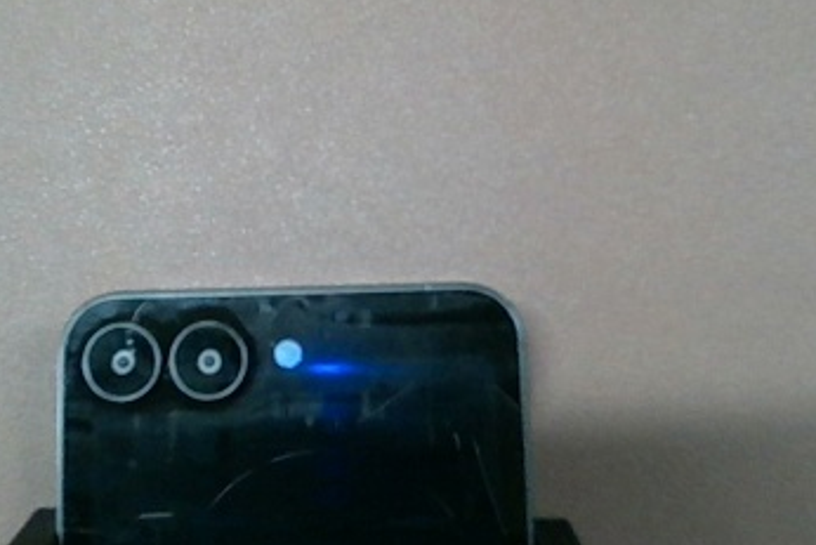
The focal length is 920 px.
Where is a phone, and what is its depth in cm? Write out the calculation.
Pixel: (300, 532)
Endpoints: (60, 533), (529, 533)
Size in pixels = 529 - 60 = 469 px
True size ≈ 7.4 cm
Depth = focal length · true size / size in pixels = 920 · 7.4 / 469 = 14.5 cm
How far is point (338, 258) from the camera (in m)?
0.160
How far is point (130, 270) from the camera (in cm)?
16.1
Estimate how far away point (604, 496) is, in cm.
15.3
